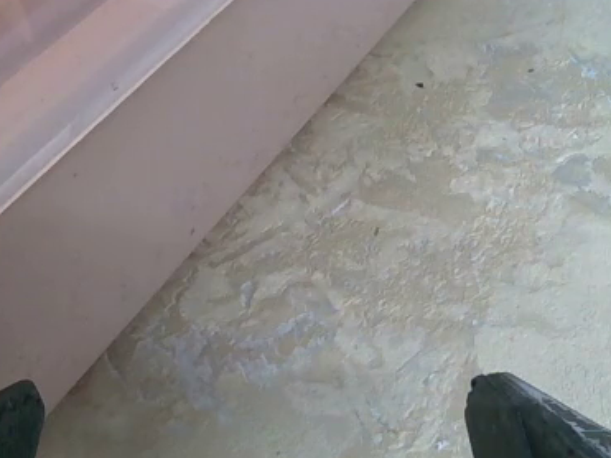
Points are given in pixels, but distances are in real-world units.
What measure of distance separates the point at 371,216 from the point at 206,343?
68 mm

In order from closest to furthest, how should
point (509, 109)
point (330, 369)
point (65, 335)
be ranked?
1. point (65, 335)
2. point (330, 369)
3. point (509, 109)

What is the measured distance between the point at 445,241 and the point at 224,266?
0.230 ft

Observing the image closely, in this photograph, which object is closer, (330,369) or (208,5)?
(208,5)

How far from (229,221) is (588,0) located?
175mm

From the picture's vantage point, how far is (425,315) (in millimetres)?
211

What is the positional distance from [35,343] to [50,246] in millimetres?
27

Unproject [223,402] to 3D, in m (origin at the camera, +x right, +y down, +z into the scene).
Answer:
(-0.023, 0.049, 0.196)

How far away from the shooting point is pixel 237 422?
19.3 cm

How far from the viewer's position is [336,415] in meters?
0.194

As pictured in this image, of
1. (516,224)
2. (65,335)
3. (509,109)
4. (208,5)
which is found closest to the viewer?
(208,5)

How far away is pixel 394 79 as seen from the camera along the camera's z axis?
266 millimetres

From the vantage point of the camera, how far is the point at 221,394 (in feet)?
0.649

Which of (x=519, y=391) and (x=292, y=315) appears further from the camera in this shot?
(x=292, y=315)

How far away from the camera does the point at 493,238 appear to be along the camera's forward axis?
22.7 cm

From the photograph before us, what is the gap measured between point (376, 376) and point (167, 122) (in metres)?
0.093

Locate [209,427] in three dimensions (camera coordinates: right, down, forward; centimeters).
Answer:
(-2.6, 5.5, 19.2)

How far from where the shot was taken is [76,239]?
14.3 centimetres

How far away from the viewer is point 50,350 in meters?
0.158

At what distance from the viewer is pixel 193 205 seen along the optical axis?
0.641 ft

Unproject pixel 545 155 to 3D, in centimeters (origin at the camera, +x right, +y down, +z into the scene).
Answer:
(8.2, -2.5, 24.5)

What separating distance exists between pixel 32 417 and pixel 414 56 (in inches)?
7.63

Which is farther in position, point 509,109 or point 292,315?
point 509,109
